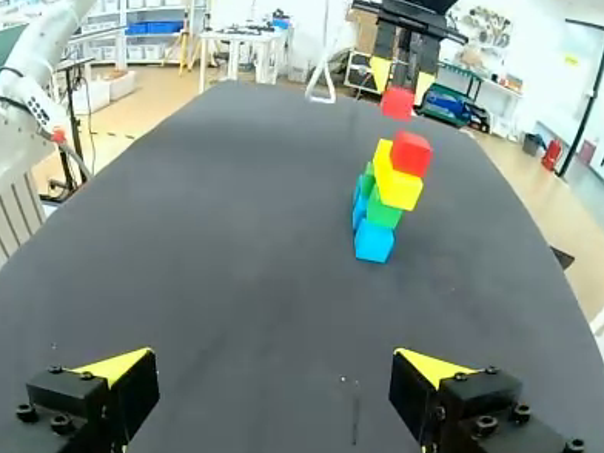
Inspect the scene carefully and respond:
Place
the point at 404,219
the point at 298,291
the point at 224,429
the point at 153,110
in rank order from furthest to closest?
the point at 153,110
the point at 404,219
the point at 298,291
the point at 224,429

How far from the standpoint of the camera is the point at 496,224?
42.2 centimetres

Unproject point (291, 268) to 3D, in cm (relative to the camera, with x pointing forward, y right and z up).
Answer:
(29.0, -0.9, -3.8)

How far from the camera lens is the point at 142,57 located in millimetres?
4121

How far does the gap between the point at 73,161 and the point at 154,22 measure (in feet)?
11.309

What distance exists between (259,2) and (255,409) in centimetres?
460.2

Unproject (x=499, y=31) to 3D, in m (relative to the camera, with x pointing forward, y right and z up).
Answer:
(3.363, 2.825, 2.782)

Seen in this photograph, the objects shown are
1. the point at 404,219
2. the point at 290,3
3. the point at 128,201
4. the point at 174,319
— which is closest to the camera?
the point at 174,319

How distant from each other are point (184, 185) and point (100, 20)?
5.654 meters

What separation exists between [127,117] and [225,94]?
2.409 meters

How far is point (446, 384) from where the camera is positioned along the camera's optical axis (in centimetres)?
7.0

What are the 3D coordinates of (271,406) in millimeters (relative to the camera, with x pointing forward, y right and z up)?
(187, -18, -116)

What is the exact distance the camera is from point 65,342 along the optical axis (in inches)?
7.29

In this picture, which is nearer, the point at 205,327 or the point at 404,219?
the point at 205,327

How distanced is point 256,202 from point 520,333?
31.9cm

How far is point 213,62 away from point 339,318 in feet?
15.495

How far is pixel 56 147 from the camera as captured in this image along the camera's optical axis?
0.522 metres

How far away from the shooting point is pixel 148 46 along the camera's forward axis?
4023 mm

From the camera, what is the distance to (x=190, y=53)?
4.001m

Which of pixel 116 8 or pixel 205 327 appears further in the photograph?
pixel 116 8

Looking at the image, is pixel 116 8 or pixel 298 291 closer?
pixel 298 291

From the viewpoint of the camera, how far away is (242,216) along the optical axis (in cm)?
33.8

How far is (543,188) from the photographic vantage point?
2.837m
